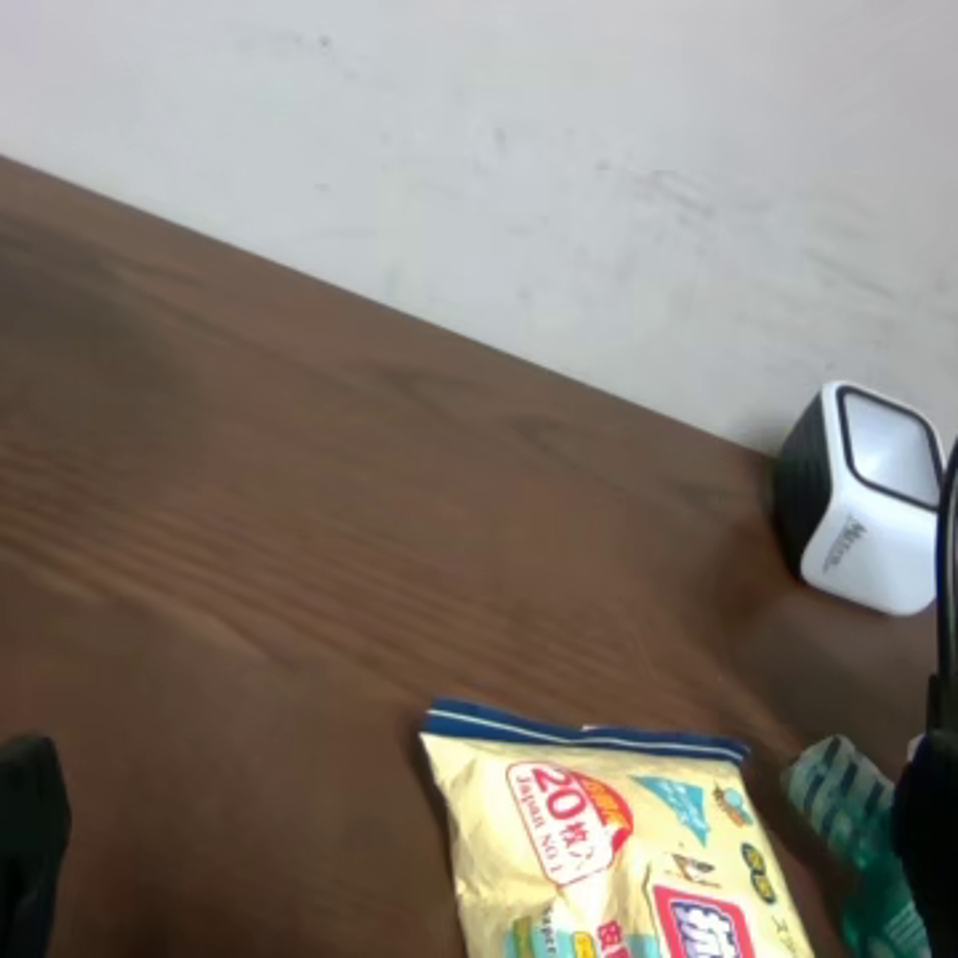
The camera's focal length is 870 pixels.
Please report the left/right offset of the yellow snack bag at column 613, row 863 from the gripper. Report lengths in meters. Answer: 0.044 m right
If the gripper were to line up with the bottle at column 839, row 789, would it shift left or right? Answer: right
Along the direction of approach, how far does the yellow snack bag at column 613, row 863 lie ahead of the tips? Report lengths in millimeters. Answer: 109 mm
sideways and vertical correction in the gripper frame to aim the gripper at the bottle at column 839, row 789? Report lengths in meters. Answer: 0.140 m right and 0.174 m down
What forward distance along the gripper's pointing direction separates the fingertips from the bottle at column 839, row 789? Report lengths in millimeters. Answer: 169 mm
